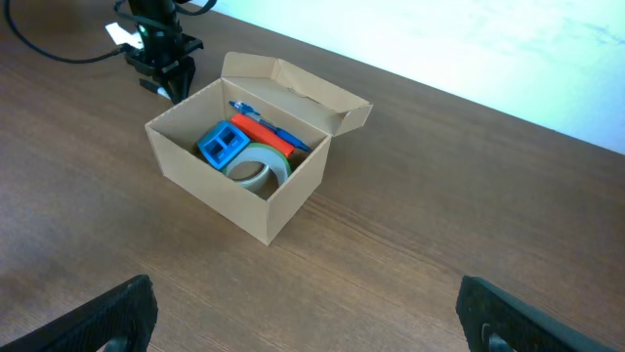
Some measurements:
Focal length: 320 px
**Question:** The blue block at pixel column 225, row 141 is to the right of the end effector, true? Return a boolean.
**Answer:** False

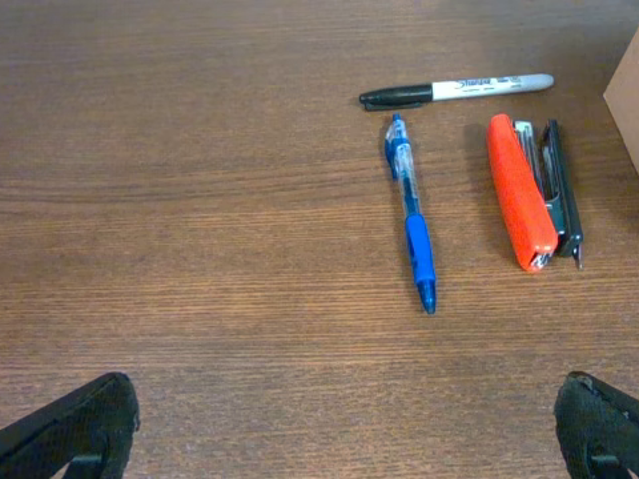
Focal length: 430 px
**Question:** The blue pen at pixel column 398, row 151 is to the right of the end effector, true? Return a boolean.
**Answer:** True

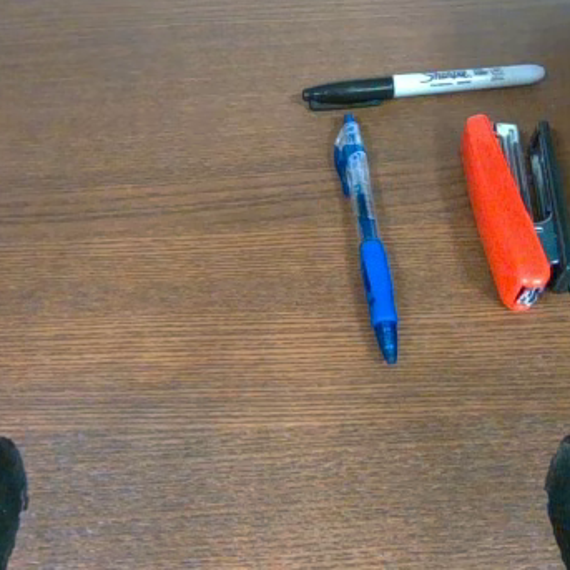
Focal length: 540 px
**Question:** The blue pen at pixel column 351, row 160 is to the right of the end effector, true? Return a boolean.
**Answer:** True

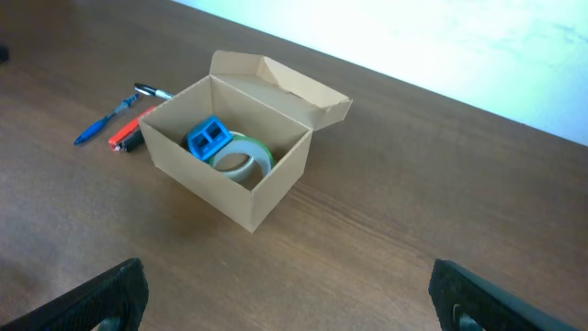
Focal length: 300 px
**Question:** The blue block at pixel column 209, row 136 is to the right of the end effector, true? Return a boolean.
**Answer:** False

